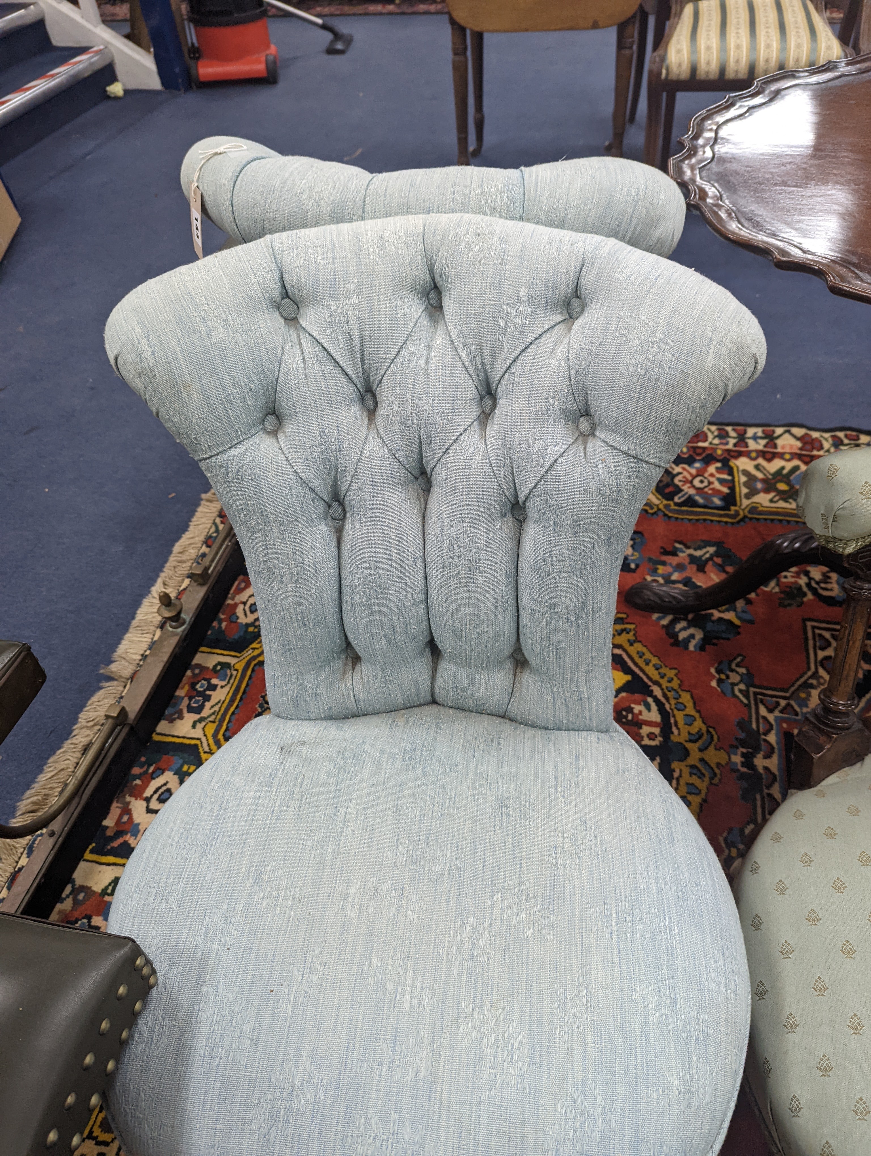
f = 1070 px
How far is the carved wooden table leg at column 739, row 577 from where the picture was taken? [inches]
Around 45.3 in.
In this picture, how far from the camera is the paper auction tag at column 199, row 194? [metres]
Around 0.786 m.
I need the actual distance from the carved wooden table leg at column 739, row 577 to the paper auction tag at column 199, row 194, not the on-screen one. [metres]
Around 0.680 m.
